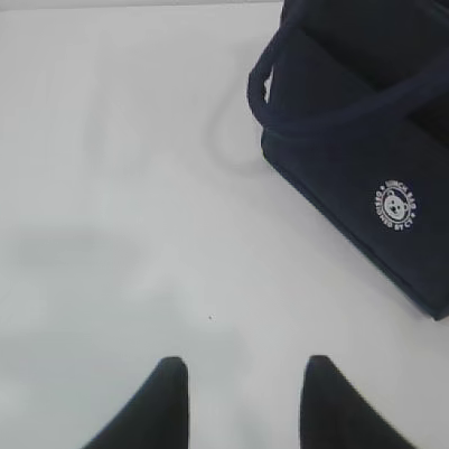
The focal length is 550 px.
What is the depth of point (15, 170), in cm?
49.7
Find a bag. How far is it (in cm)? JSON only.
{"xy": [429, 122], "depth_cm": 31.6}
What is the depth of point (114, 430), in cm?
8.7
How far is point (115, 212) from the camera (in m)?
0.466
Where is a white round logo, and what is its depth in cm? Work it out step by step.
Location: (396, 206)
Edges: (381, 187), (411, 225)
Size in the image = sqrt((411 - 381)**2 + (225 - 187)**2) = 48 px
True size ~ 3.2 cm
Distance from the camera = focal length * true size / size in the image = 550 * 3.2 / 48 = 36.7 cm
